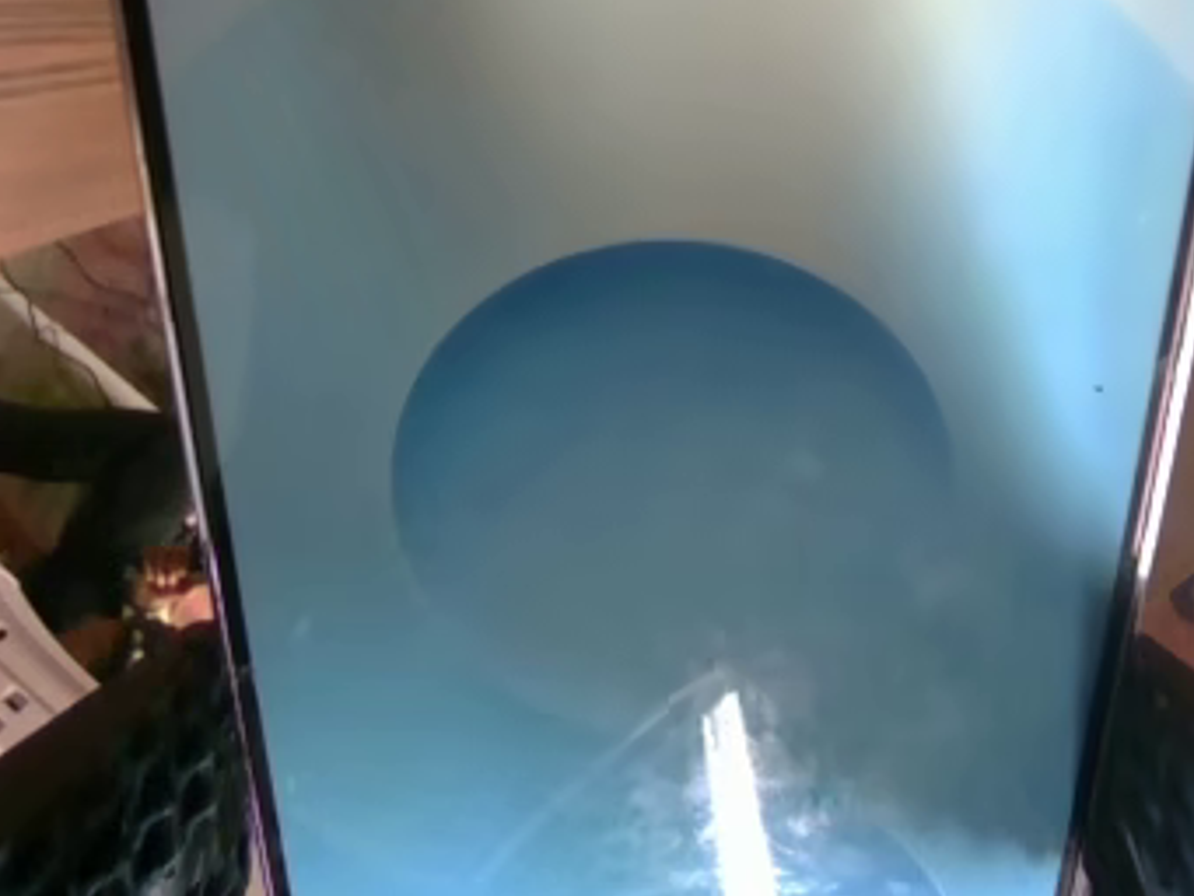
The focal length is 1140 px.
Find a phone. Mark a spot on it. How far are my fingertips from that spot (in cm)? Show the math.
Where the fingertips would meet: at (660, 685), depth ~ 9.5 cm
Phone: at (688, 127), depth ~ 7.3 cm
Ahead = object depth - fingertip depth = 7.3 - 9.5 = -2.2 cm
Right of the fingertips ~ 0.2 cm
Down from the fingertips ~ -4.4 cm
Total distance = sqrt(ahead**2 + right**2 + down**2) = sqrt((-2.2)**2 + 0.2**2 + (-4.4)**2) = 4.9 cm
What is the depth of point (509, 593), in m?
0.085
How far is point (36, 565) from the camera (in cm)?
179.3
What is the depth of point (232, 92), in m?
0.073
